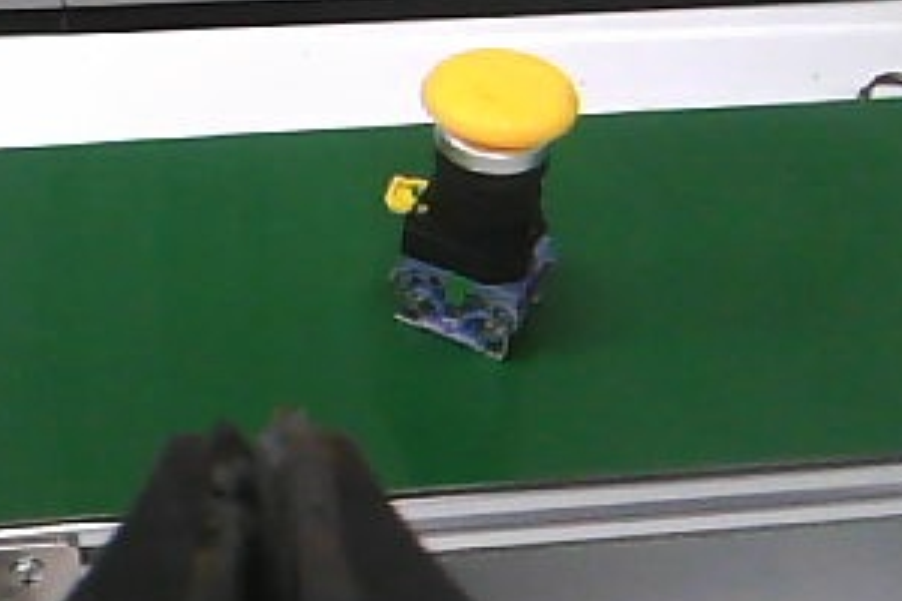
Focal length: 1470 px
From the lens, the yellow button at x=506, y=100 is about 0.353 metres away.
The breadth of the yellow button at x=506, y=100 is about 0.037 metres.
